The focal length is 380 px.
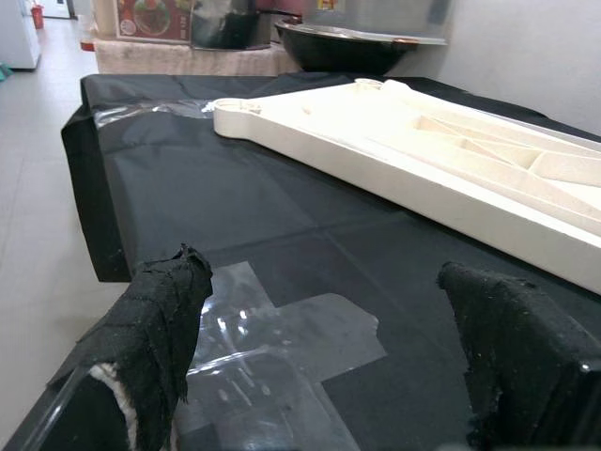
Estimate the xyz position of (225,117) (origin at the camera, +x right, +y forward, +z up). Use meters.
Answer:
(-0.092, 0.448, 0.127)

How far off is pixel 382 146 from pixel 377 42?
1.502 feet

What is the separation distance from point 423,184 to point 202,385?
9.64 inches

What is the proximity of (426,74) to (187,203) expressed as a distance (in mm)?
815

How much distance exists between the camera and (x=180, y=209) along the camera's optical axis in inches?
12.22

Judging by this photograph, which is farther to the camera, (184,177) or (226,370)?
(184,177)

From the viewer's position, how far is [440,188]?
327mm

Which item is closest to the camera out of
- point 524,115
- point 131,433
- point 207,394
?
point 131,433

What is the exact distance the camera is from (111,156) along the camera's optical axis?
1.246 ft

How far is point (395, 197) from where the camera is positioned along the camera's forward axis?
353mm

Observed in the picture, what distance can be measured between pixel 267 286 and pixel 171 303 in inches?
6.76

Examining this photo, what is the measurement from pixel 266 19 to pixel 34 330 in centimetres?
98.9

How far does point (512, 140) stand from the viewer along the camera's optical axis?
50.0cm

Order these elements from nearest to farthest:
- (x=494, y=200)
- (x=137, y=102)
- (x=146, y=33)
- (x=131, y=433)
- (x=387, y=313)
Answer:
(x=131, y=433)
(x=387, y=313)
(x=494, y=200)
(x=137, y=102)
(x=146, y=33)

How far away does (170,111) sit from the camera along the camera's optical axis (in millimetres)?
492

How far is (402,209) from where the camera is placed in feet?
1.171

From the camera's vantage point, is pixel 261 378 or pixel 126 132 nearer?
pixel 261 378

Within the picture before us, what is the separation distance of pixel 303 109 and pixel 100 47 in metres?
0.649

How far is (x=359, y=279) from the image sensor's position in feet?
0.863

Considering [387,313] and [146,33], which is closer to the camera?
[387,313]

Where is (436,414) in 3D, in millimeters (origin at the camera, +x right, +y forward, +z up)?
(63, 182, -91)

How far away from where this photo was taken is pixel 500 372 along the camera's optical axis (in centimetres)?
7.5

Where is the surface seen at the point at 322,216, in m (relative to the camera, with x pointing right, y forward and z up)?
(0.015, 0.328, 0.008)
